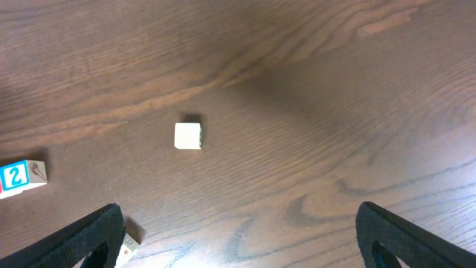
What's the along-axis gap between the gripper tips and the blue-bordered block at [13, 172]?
16.1 centimeters
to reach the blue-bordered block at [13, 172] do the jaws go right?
No
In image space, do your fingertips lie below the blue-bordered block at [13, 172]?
Yes
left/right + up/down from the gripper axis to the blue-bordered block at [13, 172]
Left 26.0 centimeters / down 8.7 centimeters
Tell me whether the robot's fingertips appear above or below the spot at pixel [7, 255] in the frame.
Above
